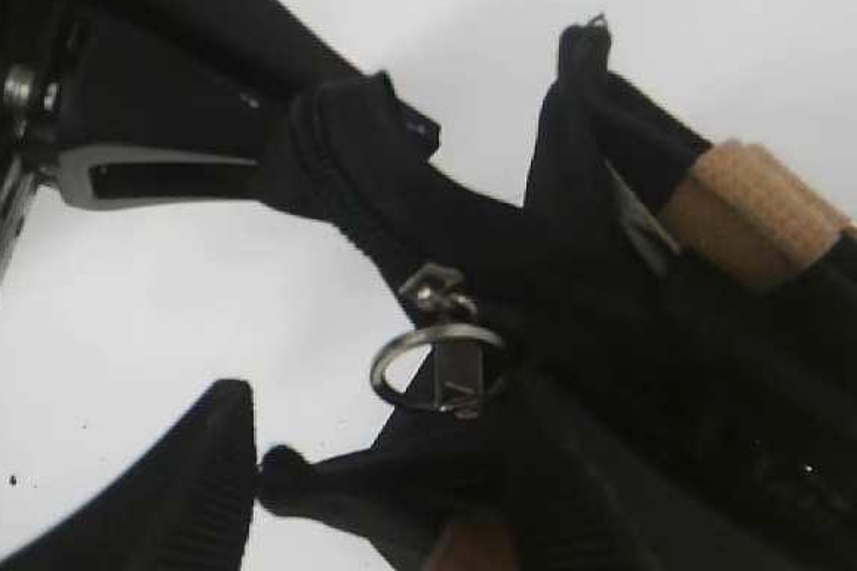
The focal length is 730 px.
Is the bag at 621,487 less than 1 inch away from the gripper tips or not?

no

